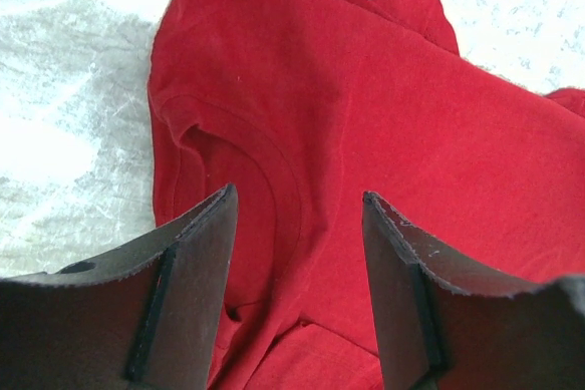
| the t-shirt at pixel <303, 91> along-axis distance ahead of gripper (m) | 0.117 |
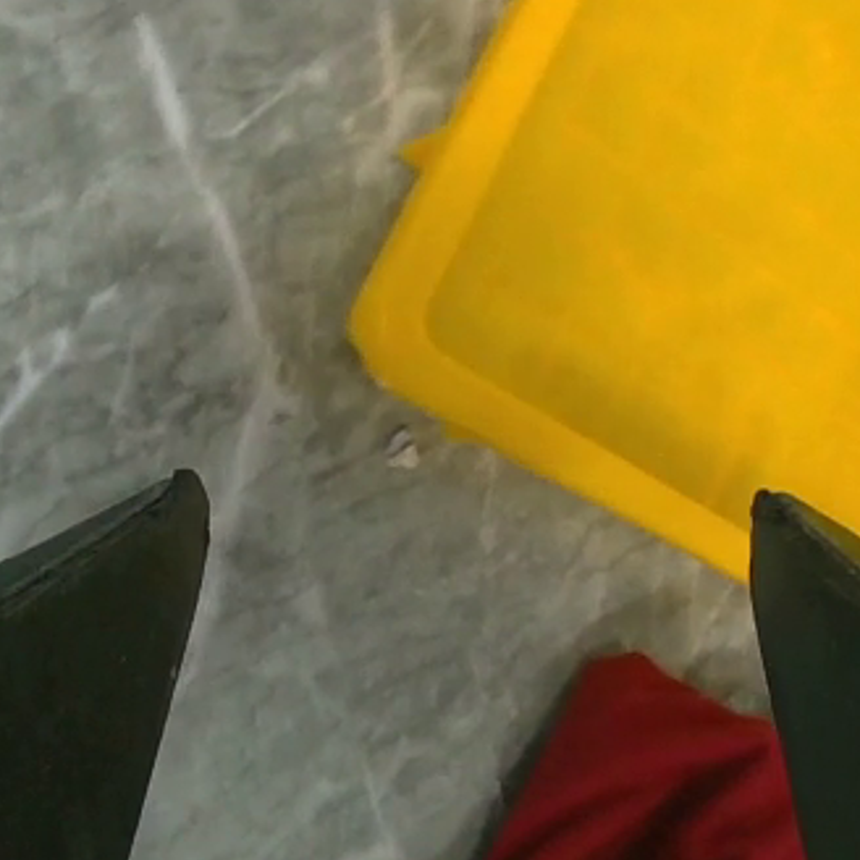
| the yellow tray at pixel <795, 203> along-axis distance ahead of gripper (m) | 0.191 |
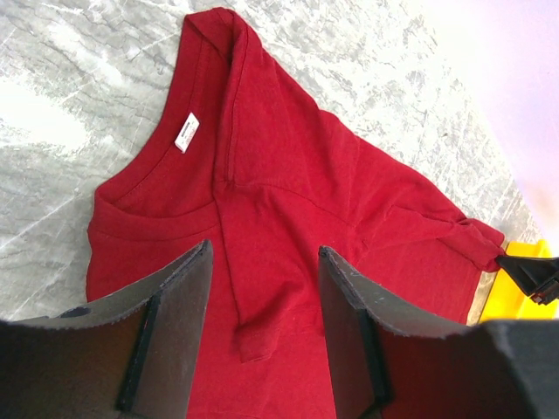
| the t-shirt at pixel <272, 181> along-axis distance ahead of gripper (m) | 0.139 |
